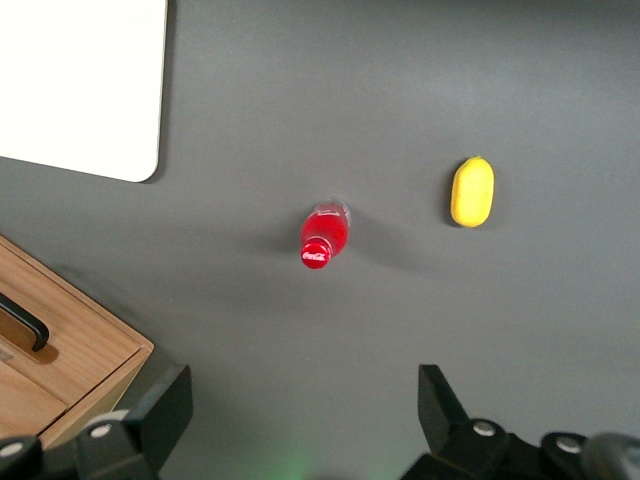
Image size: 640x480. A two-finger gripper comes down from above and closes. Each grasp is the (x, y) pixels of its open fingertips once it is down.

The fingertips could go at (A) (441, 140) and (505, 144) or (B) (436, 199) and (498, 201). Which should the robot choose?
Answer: B

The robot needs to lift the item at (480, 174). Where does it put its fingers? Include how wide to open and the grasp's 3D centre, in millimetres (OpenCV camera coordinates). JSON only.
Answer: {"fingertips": [[437, 202], [498, 188]], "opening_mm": 76, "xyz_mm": [180, -57, 485]}

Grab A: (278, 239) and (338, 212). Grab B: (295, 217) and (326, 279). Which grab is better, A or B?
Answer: B

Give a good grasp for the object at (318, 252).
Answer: [[293, 230], [343, 249]]

